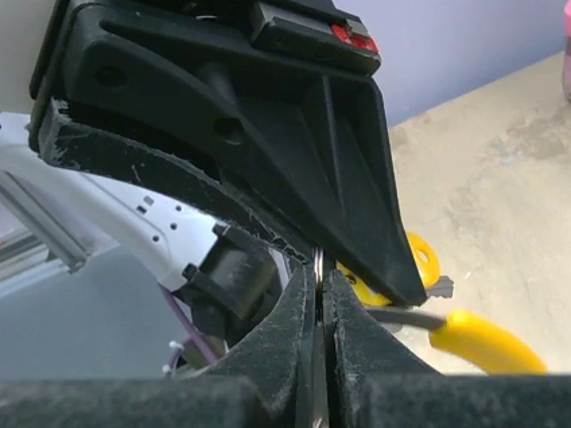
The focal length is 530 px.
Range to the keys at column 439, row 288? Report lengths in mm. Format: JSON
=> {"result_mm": 182}
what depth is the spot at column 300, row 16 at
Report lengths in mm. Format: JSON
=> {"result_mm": 167}
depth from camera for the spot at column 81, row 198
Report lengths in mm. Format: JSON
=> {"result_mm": 440}
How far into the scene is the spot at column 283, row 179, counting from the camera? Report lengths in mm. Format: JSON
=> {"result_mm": 153}
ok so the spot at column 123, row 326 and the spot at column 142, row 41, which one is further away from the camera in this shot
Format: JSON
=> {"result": "spot at column 123, row 326"}
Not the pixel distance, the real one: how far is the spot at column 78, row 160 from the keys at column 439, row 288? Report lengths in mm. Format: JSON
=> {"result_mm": 124}
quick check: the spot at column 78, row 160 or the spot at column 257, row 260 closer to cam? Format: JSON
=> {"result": "spot at column 78, row 160"}
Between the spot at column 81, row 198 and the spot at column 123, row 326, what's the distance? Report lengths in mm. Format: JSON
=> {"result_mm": 275}
